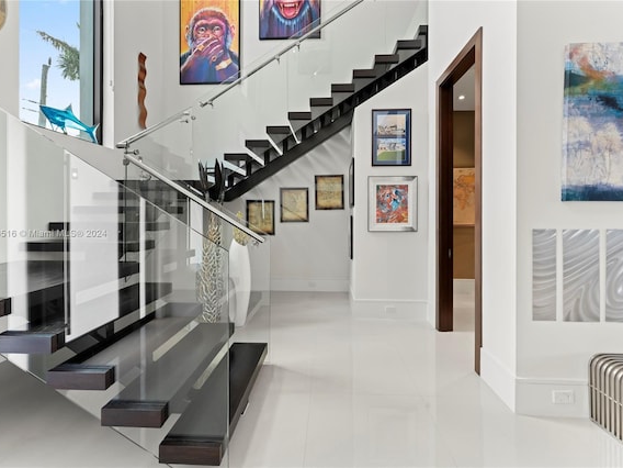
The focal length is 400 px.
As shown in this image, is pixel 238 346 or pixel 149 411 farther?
pixel 238 346

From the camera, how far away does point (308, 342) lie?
4.34 meters

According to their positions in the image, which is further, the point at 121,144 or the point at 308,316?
the point at 308,316

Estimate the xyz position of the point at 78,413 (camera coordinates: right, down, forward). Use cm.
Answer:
(-157, 121, 272)

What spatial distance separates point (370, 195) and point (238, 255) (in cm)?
212

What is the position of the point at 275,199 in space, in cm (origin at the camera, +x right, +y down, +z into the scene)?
(-67, -65, 756)

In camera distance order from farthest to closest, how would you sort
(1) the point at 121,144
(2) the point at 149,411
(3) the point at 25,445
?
(1) the point at 121,144
(3) the point at 25,445
(2) the point at 149,411

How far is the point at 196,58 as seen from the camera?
25.4 feet

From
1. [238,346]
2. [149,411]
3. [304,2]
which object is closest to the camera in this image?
[149,411]

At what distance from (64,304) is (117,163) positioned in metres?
3.95

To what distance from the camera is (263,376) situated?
11.0 ft

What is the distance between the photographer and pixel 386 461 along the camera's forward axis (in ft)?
7.01

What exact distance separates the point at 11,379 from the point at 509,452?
3.72 m

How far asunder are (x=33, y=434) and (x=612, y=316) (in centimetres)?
378

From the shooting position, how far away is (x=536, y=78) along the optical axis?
2699mm

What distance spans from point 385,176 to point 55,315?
4137 millimetres

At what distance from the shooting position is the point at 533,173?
2.71m

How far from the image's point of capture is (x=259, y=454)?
2211 mm

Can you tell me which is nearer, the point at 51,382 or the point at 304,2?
the point at 51,382

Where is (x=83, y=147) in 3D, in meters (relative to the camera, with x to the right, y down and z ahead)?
(-2.84, -1.08, 5.04)

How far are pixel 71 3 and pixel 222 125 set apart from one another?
2.54 m

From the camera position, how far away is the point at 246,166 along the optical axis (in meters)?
6.22

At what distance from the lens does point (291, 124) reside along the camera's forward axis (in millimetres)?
5739
